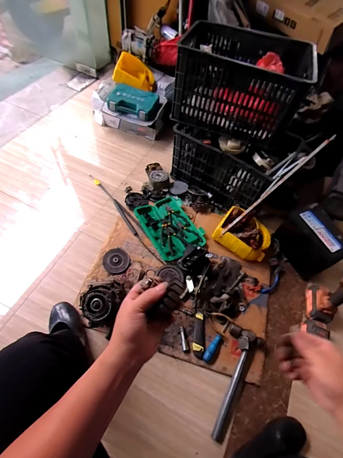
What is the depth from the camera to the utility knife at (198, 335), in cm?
85.3
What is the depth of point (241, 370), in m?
0.755
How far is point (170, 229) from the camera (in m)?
1.044
